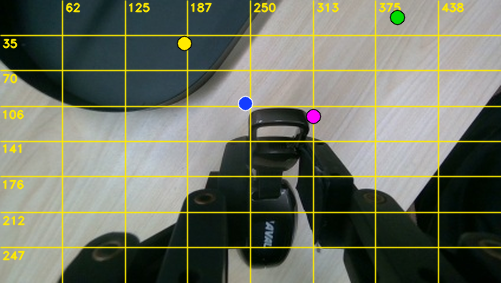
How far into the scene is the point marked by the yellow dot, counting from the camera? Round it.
around 18 cm
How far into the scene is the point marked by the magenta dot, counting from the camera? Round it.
around 19 cm
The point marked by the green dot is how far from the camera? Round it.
around 18 cm
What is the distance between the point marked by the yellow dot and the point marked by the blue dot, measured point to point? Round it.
around 6 cm
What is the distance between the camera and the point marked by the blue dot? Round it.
around 18 cm
